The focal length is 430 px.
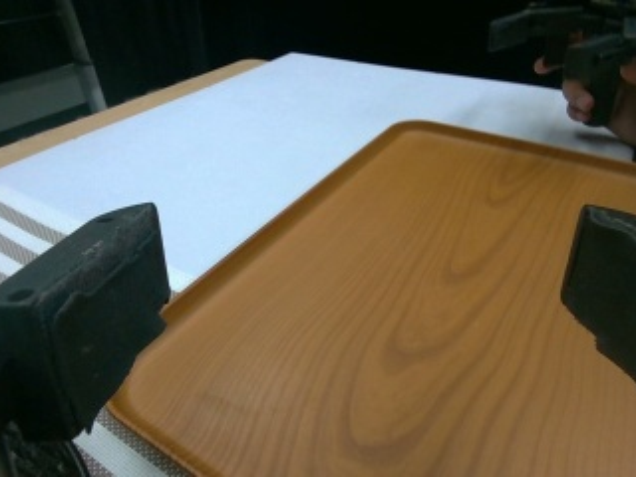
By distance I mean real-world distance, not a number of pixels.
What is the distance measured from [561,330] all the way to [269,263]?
0.174 metres

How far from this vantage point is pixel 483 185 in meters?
0.354

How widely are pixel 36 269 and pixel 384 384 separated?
170 millimetres

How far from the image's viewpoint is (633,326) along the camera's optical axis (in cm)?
7.1

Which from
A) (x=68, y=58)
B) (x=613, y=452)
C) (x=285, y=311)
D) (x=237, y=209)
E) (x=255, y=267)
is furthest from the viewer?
(x=68, y=58)

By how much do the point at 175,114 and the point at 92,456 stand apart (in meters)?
0.412

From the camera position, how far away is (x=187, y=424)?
0.626ft

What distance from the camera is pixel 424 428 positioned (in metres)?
0.186

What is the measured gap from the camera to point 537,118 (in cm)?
47.7

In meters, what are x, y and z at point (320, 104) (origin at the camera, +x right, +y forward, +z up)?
(0.004, 0.530, 0.165)

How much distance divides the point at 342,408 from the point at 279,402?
1.15 inches

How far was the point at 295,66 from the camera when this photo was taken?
66.5 cm

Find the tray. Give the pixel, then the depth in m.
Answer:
(430, 299), 0.250 m

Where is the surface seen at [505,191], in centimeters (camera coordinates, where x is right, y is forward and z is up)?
(15.3, 34.5, 3.8)

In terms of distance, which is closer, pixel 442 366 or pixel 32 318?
pixel 32 318

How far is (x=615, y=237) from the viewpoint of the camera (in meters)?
0.073

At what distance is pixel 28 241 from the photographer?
0.312 meters

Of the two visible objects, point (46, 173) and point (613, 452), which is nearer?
point (613, 452)
